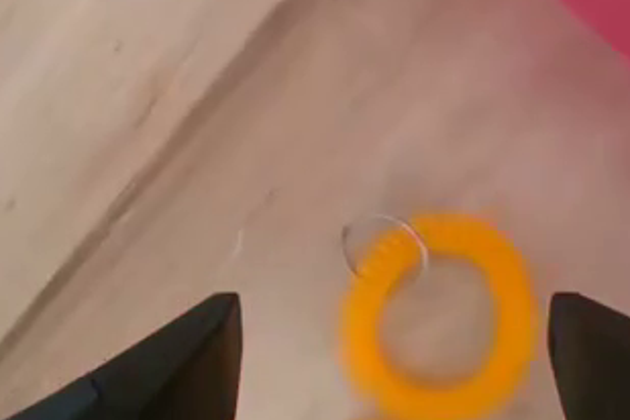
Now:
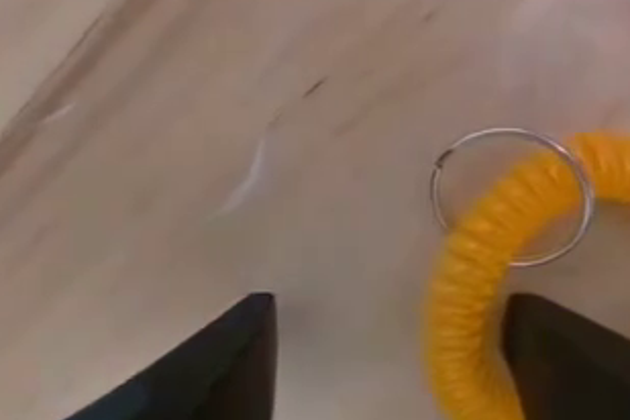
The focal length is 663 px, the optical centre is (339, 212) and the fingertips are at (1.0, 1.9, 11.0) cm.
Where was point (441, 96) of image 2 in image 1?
[342, 197]
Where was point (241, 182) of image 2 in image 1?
[230, 253]
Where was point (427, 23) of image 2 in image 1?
[331, 155]
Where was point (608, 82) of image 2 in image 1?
[438, 184]
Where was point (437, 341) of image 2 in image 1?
[350, 344]
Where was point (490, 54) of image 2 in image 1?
[368, 171]
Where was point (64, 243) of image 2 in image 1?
[127, 296]
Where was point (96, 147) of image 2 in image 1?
[145, 238]
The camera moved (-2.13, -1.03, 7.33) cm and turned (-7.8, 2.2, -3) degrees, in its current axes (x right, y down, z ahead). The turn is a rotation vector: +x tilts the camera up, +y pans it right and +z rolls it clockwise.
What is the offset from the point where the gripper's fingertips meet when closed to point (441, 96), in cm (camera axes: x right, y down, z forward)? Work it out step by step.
Match in image 1: (342, 197)
Lens distortion: small
Without the rotation = (342, 197) rotated by (7.8, -2.2, 3) degrees = (320, 105)
Parallax in x = 320 − 441 = -121 px
Pixels from centre = 320 − 339 = -19 px
Depth = (focal length × move right − pixels from centre × move ahead) / parallax = (663 × (-2.13) − (-19) × 7.33) / (-121) = (-1412.19 − (-139.27)) / (-121) = -1272.92 / (-121) = 10.5 cm
Right of the camera = (x − centre x) × depth / focal length = (441 − 339) × 10.5 / 663 = 1.6 cm
Down from the camera = (y − centre y) × depth / focal length = (96 − 212) × 10.5 / 663 = -1.8 cm
From the fingertips = (right, down, depth) − fingertips = (1.6, -1.8, 10.5) − (1.0, 1.9, 11.0) = (0.6, -3.7, -0.5) cm
Is that point where the fingertips would close? no
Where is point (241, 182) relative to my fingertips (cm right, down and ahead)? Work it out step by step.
Match in image 1: (230, 253)
Lens distortion: small
Without the rotation = (230, 253) rotated by (7.8, -2.2, 3) degrees = (204, 156)
Parallax in x = 204 − 241 = -37 px
Pixels from centre = 204 − 339 = -135 px
Depth = (focal length × move right − pixels from centre × move ahead) / parallax = (663 × (-2.13) − (-135) × 7.33) / (-37) = (-1412.19 − (-989.55)) / (-37) = -422.64 / (-37) = 11.4 cm
Right of the camera = (x − centre x) × depth / focal length = (241 − 339) × 11.4 / 663 = -1.7 cm
Down from the camera = (y − centre y) × depth / focal length = (182 − 212) × 11.4 / 663 = -0.5 cm
From the fingertips = (right, down, depth) − fingertips = (-1.7, -0.5, 11.4) − (1.0, 1.9, 11.0) = (-2.7, -2.4, 0.4) cm
Is that point where the fingertips would close? no
